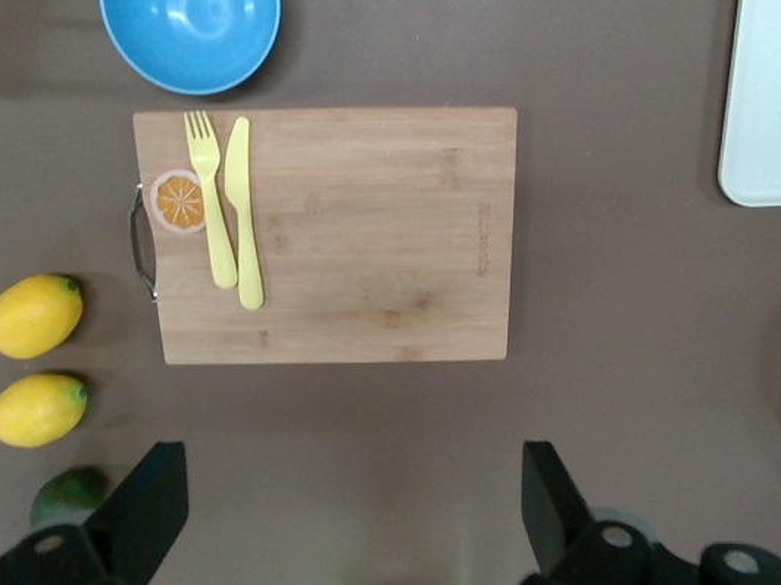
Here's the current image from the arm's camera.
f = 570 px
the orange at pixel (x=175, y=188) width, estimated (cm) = 5
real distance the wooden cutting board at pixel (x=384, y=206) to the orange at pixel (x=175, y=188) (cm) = 18
